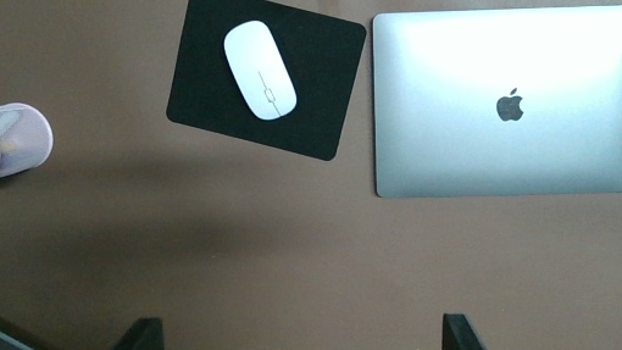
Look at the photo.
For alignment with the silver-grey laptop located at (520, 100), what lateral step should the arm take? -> Right by 21.9 cm
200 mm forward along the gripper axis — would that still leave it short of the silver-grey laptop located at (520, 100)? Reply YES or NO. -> YES
